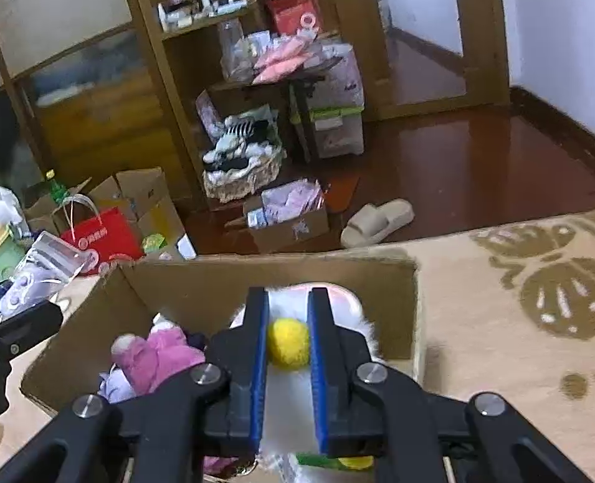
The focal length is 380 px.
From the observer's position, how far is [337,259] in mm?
236

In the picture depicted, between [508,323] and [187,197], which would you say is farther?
[187,197]

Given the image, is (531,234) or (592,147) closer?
(531,234)

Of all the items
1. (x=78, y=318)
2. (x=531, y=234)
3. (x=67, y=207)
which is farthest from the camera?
(x=67, y=207)

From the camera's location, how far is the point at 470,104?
70.50 inches

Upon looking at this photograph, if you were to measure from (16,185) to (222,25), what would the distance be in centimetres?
135.4

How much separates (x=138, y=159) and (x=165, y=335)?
1.352 m

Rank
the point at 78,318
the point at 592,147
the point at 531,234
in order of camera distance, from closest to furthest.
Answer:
the point at 78,318 → the point at 531,234 → the point at 592,147

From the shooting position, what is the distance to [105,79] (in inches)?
49.50

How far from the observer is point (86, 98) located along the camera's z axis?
1.298 m

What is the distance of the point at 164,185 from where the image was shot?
123.7 cm

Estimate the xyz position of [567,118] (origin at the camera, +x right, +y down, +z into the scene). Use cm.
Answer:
(117.3, -49.2, 129.3)

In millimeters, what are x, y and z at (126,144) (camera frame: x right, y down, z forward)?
(-683, -378, 1395)

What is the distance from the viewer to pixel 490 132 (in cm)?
157.6

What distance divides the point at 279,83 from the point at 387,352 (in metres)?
1.375

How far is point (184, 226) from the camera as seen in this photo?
141.9cm

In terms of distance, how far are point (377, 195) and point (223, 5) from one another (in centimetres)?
91.1

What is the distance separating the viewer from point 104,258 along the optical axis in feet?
3.297

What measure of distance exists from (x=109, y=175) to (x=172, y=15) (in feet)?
2.373

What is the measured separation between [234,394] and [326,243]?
1085 mm

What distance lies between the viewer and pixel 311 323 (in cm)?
10.4

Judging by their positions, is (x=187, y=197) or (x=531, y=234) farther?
(x=187, y=197)

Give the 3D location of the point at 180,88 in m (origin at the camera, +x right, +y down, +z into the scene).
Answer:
(-0.406, -0.526, 1.219)
